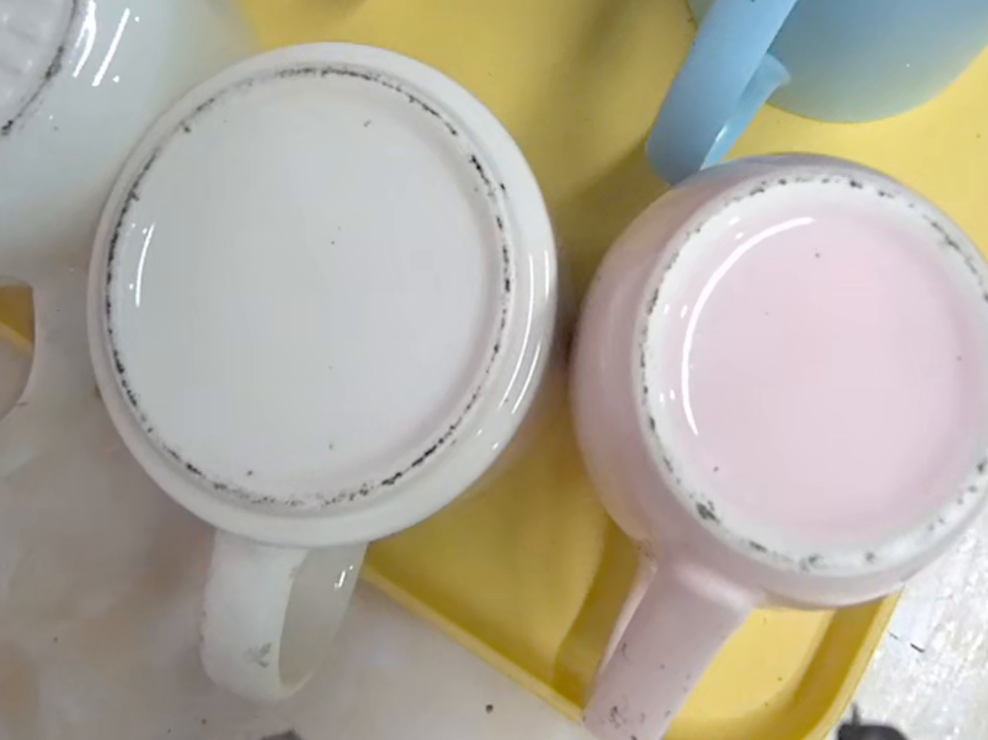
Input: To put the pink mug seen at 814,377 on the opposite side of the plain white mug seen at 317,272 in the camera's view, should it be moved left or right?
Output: left
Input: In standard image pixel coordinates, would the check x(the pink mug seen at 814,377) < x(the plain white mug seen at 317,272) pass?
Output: no
